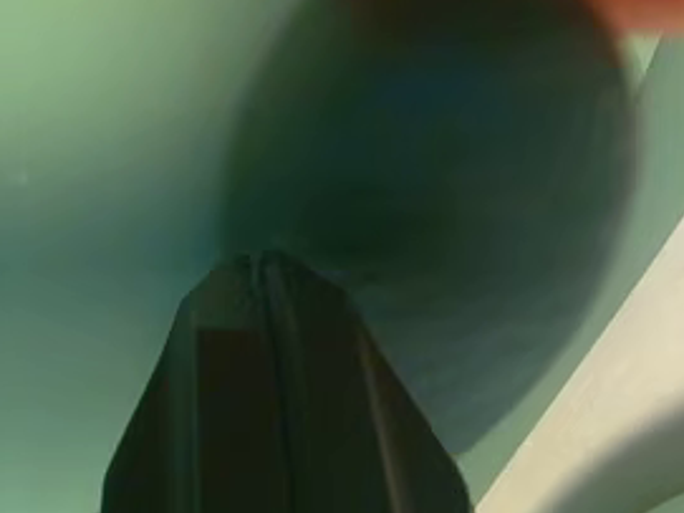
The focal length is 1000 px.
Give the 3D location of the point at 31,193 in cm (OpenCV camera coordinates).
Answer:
(-4.7, -1.0, 14.7)

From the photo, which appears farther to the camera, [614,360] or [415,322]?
[614,360]

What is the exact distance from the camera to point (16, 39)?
0.462ft

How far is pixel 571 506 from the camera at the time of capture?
0.212m

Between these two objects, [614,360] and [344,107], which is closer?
[344,107]

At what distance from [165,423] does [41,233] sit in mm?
62

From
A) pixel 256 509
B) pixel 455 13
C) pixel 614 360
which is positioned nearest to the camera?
pixel 256 509

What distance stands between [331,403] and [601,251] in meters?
0.104

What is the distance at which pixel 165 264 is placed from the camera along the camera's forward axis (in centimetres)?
16.0

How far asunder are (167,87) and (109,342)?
42 mm

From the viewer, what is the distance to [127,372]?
6.30 inches

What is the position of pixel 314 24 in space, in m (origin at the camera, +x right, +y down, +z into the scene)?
(-0.005, -0.037, 0.159)

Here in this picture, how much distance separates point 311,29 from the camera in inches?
6.25

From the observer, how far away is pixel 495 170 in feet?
0.519

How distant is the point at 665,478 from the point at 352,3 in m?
0.130

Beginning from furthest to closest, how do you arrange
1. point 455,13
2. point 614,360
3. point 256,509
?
1. point 614,360
2. point 455,13
3. point 256,509

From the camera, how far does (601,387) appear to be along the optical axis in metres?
0.209

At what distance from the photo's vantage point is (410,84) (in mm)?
150

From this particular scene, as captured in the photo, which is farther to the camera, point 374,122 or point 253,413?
point 374,122

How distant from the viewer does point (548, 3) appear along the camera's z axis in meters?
0.155

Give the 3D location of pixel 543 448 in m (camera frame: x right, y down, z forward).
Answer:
(0.039, 0.038, 0.205)

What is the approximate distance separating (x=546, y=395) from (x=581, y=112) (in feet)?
0.205

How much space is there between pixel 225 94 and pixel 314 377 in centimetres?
7.0
